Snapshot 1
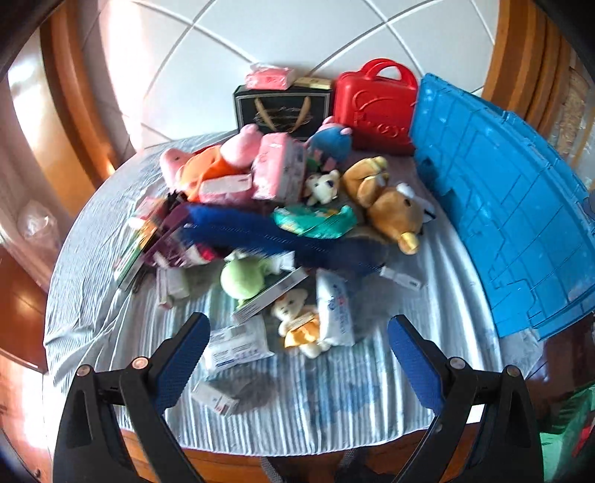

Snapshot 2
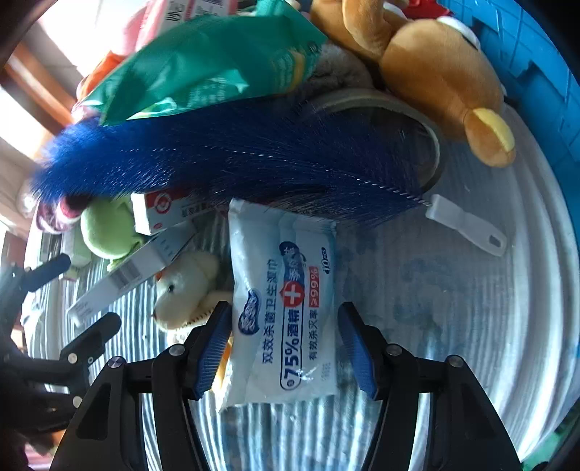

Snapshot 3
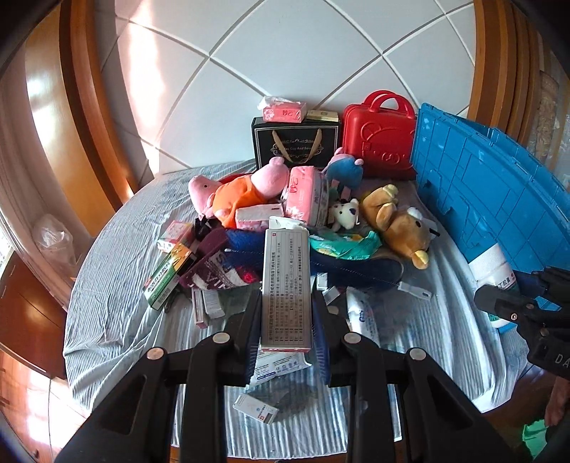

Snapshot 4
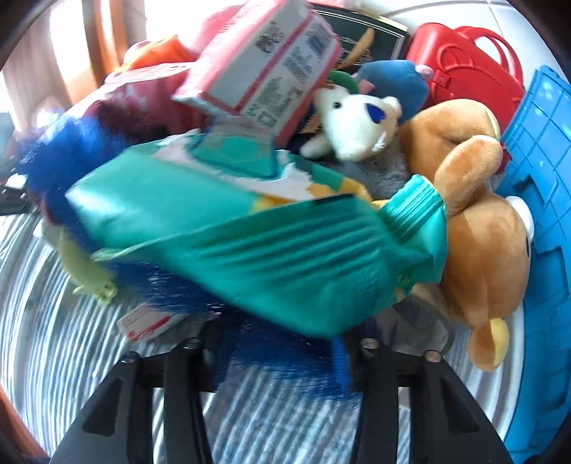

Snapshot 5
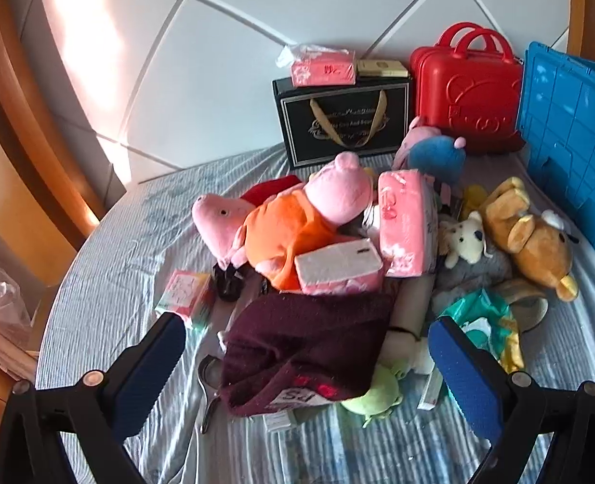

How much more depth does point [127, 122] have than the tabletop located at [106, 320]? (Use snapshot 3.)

25.5 centimetres

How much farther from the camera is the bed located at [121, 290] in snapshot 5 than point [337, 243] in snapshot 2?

34.7 centimetres

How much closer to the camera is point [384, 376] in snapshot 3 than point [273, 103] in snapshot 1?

48.9 centimetres

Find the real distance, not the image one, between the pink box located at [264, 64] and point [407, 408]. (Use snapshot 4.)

27.1 centimetres

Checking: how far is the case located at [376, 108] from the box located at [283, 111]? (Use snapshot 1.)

26.3 centimetres

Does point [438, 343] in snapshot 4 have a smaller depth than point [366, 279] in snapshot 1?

yes

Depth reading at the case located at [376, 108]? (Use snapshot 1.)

50.8 centimetres

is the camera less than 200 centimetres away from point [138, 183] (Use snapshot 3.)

yes

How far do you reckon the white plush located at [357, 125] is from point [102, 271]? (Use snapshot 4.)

19.4 centimetres

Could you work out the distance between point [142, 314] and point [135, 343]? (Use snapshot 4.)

3.9 centimetres

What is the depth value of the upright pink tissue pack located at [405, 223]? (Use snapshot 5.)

30.8 centimetres

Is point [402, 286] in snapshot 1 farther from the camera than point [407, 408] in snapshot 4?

yes

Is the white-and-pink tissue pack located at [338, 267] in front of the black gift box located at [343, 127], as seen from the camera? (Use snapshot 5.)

yes

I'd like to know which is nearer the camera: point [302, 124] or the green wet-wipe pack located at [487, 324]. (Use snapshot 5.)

the green wet-wipe pack located at [487, 324]

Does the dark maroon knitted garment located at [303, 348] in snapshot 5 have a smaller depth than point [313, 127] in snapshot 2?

no

